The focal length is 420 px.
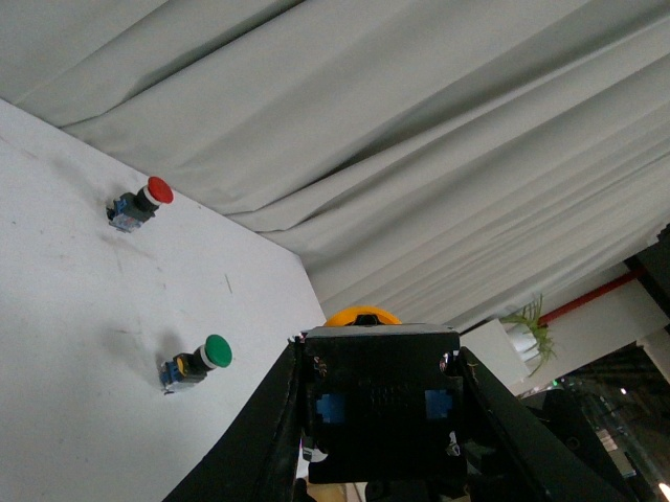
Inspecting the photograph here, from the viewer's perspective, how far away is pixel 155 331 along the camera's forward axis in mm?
481

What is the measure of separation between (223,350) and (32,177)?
272mm

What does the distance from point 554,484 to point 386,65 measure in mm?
618

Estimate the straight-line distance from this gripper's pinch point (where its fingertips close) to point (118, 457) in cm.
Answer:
36.3

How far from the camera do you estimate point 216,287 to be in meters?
0.652

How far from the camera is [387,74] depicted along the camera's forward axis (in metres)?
0.611

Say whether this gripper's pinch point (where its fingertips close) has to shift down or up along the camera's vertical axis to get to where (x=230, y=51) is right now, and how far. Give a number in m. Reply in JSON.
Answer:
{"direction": "up", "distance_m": 0.257}

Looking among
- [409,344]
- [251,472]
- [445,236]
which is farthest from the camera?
[445,236]

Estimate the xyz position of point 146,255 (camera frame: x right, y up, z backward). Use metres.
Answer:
(-0.244, 0.001, -0.534)

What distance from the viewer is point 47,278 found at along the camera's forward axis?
390 millimetres

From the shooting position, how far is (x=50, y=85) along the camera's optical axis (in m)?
0.444

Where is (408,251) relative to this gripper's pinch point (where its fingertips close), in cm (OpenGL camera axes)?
(17.5, 3.5, -95.7)

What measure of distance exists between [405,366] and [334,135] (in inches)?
25.18

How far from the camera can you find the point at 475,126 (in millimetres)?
786

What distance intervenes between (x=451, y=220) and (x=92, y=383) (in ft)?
2.756

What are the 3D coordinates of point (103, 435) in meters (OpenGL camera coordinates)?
(-0.203, -0.156, -0.359)

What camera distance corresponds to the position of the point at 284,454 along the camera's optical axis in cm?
7.1

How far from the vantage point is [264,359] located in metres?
0.673

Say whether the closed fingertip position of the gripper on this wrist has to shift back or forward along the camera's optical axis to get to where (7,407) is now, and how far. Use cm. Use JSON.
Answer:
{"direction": "forward", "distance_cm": 20.3}

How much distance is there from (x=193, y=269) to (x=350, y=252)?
0.524 meters

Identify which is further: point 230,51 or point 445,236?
point 445,236

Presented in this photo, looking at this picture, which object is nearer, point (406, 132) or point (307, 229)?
point (406, 132)

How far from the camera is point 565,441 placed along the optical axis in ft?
0.568

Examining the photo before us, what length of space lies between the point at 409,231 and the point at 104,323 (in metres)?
0.760

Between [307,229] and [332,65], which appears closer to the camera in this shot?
[332,65]

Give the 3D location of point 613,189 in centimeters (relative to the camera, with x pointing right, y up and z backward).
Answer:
(87.5, 21.1, -130.2)

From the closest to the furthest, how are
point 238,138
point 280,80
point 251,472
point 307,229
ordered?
point 251,472 < point 280,80 < point 238,138 < point 307,229
